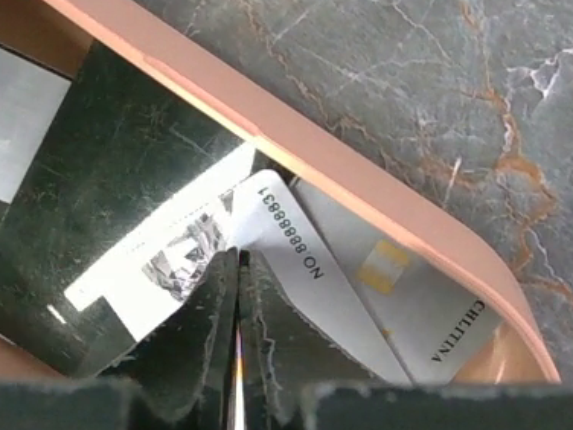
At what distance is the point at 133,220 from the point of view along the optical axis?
153mm

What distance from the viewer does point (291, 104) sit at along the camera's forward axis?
15.7cm

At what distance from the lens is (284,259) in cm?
15.1

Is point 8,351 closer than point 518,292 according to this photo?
No

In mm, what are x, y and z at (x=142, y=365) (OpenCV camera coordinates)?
(-18, 19, 82)

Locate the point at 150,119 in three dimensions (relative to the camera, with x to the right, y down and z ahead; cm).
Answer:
(-3.0, -2.1, 14.5)

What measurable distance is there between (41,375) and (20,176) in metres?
0.06

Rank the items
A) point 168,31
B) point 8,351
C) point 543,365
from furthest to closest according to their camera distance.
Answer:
point 8,351
point 168,31
point 543,365

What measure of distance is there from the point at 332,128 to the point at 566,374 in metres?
0.08

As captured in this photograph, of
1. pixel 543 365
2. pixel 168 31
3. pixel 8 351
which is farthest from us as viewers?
pixel 8 351

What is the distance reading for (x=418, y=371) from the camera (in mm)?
155

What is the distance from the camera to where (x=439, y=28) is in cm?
14.6

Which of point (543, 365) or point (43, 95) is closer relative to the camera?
point (543, 365)

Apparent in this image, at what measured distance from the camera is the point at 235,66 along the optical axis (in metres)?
0.16

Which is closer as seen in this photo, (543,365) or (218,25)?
(543,365)

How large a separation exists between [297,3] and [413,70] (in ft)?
0.10

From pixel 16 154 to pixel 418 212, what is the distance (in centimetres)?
9.4

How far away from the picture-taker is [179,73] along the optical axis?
11.8 centimetres

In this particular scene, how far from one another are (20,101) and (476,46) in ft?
0.34

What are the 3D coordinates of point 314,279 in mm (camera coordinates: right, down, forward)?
(6, 15, 151)

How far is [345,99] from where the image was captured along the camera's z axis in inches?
6.06

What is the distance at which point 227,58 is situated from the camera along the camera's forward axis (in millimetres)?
157

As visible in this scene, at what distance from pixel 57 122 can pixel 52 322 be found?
0.05 m
